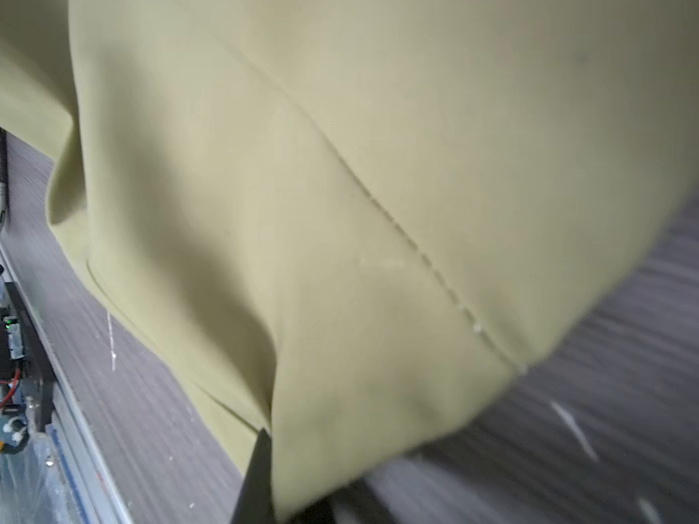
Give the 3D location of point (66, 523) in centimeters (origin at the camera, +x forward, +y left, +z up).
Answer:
(24.8, 24.3, -21.2)

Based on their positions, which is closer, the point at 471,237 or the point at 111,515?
the point at 471,237

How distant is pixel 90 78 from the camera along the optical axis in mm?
107

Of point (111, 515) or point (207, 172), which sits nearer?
point (207, 172)

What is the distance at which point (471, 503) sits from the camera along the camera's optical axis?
0.076 meters

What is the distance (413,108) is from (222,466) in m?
0.133

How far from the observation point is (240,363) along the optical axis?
0.319 ft

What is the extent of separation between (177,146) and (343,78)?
0.191 feet

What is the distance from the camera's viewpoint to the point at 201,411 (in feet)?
0.393

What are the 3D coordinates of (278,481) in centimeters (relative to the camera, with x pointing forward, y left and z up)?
(7.1, 1.6, -4.5)

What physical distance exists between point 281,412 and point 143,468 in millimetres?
134

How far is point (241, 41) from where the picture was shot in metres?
0.075

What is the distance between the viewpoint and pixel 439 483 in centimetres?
7.9

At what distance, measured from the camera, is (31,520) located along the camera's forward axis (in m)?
0.328

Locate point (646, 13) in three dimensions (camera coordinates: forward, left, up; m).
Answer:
(0.053, -0.039, 0.032)

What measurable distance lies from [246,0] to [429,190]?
0.195ft

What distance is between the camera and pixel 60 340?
241mm

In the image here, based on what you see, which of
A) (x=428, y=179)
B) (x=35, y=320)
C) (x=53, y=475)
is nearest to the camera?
(x=428, y=179)

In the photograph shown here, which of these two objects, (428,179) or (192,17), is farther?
(192,17)

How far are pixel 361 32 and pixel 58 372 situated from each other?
0.335 metres

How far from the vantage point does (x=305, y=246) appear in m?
0.076

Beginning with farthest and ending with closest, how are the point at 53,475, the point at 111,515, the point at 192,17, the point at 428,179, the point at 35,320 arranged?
the point at 35,320
the point at 53,475
the point at 111,515
the point at 192,17
the point at 428,179

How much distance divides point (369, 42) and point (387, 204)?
0.028m
